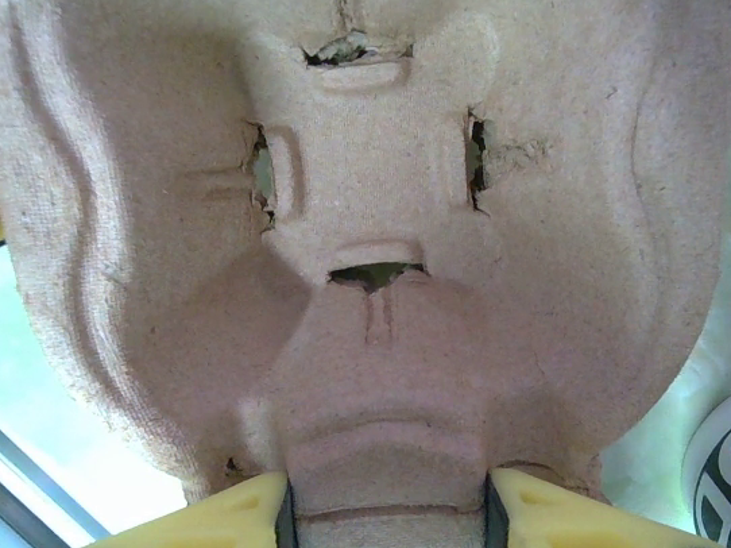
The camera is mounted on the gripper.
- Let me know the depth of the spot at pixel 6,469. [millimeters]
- Around 170 millimeters.
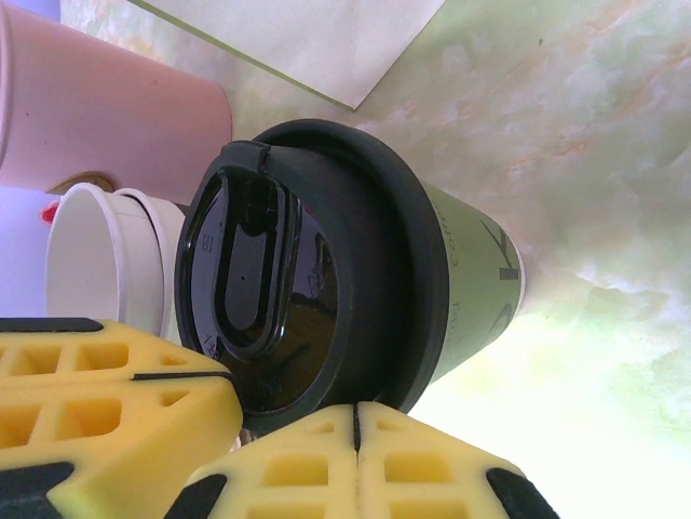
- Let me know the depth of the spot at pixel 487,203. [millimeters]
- Around 190 millimeters.
